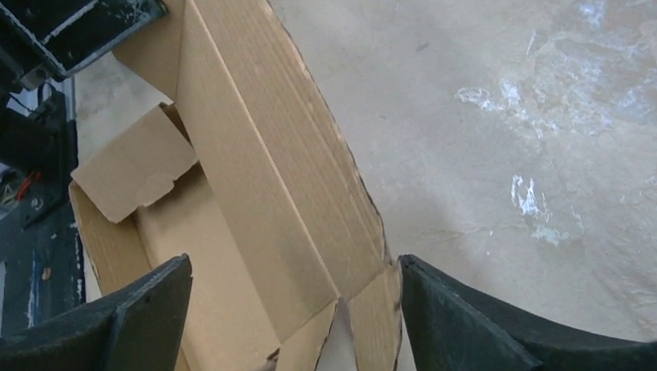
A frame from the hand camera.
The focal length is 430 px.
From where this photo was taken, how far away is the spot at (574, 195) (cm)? 24.3 centimeters
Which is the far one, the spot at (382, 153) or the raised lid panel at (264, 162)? the spot at (382, 153)
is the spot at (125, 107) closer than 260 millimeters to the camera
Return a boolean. false
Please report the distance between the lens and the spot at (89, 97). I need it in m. 0.537 meters
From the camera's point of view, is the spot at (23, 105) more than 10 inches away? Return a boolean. true
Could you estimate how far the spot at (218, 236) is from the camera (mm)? 326 millimeters
